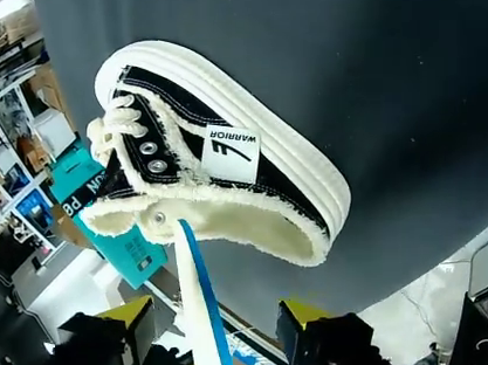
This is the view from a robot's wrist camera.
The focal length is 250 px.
1. Does the shoebox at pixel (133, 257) need to be pushed right or left to be horizontally centred in the photo?
Right.
2. Is the sneaker narrower than 9 centimetres or not?
Nope.
3. For the sneaker to reach the shoebox, which depth direction relative to the camera is needed: farther or closer?
Farther.
